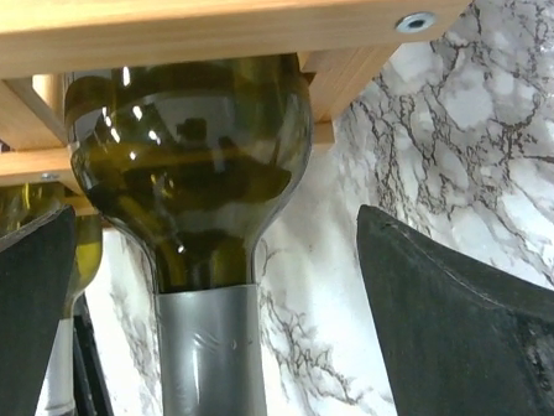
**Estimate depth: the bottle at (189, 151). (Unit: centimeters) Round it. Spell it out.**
twelve centimetres

